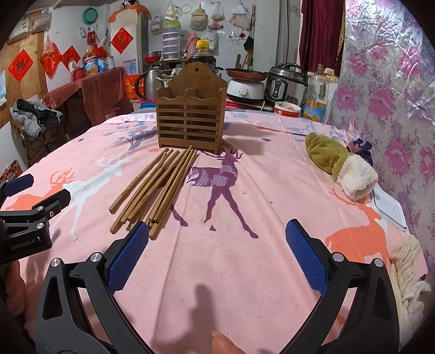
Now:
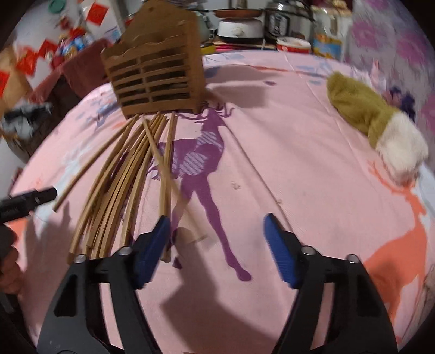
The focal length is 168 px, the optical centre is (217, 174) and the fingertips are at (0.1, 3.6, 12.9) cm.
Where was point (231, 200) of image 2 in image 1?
[243, 199]
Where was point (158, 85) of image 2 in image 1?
[193, 128]
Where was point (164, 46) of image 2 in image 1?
[206, 103]
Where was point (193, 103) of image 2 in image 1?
[215, 146]
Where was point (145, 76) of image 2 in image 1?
[186, 120]
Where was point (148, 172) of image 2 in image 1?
[188, 181]
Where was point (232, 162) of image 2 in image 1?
[243, 181]
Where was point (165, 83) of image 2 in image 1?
[199, 128]
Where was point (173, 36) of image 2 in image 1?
[214, 98]
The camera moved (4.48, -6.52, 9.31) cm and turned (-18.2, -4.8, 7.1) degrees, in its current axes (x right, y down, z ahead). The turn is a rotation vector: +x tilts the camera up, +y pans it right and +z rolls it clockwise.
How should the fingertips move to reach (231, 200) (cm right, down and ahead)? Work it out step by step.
In image 1: (243, 199)
Lens distortion: small
Without the rotation = (243, 199) rotated by (18.2, 4.8, -7.1) degrees = (258, 141)
Parallax in y = 141 - 200 = -59 px
Pixels from centre = 141 - 174 = -33 px
Depth = (focal length · move down - pixels from centre · move ahead) / parallax = (168 · (-6.52) - (-33) · 9.31) / (-59) = (-1095.36 - (-307.23)) / (-59) = -788.13 / (-59) = 13.4 cm
Right of the camera = (x - centre x) · depth / focal length = (231 - 217) · 13.4 / 168 = 1.1 cm
Down from the camera = (y - centre y) · depth / focal length = (200 - 174) · 13.4 / 168 = 2.1 cm
Offset = (right, down, depth) - fingertips = (1.1, 2.1, 13.4) - (0.1, 3.6, 12.9) = (1.0, -1.5, 0.5) cm
Between the fingers? maybe
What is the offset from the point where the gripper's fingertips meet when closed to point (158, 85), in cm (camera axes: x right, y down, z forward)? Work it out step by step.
In image 1: (193, 128)
Lens distortion: too large to triangulate
Depth by eye ≈ 20.8 cm
Right of the camera ≈ -8.7 cm
Down from the camera ≈ -12.8 cm
Offset = (right, down, depth) - fingertips = (-8.7, -12.8, 20.8) - (0.1, 3.6, 12.9) = (-8.8, -16.4, 7.9) cm
Between the fingers? no
